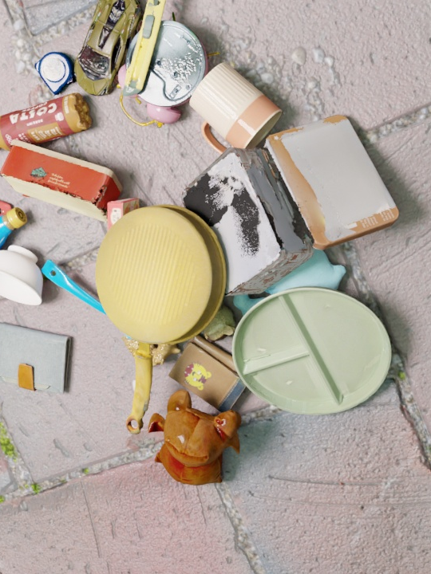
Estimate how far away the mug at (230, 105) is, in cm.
104.1
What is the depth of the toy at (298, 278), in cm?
107.9
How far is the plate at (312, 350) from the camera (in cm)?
107.0
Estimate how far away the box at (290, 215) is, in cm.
100.3
